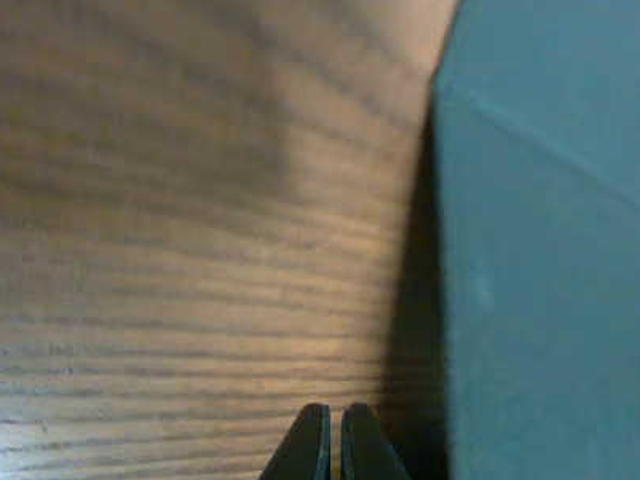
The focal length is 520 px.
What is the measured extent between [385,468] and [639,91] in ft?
0.729

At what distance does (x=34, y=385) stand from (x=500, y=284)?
0.123 metres

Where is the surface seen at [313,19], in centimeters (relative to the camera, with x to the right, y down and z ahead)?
(-0.1, -5.3, 12.4)

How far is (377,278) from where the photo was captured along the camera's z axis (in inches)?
6.24

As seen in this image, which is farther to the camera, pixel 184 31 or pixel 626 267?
pixel 626 267

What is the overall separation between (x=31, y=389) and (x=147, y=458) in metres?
0.035

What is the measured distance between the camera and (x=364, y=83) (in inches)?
5.41

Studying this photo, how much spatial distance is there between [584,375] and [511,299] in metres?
0.050

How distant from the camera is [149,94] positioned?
0.352ft

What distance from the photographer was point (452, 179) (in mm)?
154

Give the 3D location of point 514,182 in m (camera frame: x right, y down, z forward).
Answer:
(0.064, -0.019, 0.170)

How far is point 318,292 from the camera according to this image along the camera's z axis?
0.146 metres

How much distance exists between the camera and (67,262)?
0.348 feet

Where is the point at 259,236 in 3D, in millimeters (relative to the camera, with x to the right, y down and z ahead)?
(-15, -1, 131)

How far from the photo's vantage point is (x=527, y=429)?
14.5cm

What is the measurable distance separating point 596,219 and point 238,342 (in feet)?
0.504

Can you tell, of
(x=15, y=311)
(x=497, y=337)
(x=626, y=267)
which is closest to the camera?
(x=15, y=311)

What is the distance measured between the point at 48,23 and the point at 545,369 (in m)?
0.157

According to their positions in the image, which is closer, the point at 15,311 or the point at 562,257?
the point at 15,311

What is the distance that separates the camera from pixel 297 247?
0.454ft

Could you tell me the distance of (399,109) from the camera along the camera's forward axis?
14.7 centimetres

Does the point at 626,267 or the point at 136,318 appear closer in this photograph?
the point at 136,318

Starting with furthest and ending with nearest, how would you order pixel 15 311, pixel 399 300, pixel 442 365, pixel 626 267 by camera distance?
pixel 626 267 → pixel 442 365 → pixel 399 300 → pixel 15 311
